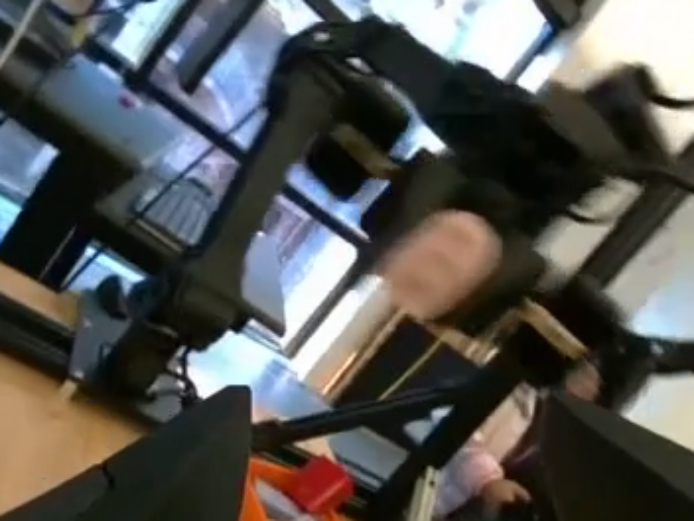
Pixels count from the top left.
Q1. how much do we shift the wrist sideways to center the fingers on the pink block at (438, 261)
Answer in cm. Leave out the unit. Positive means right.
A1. +3.1

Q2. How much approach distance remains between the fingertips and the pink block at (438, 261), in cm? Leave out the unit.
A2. 15.2

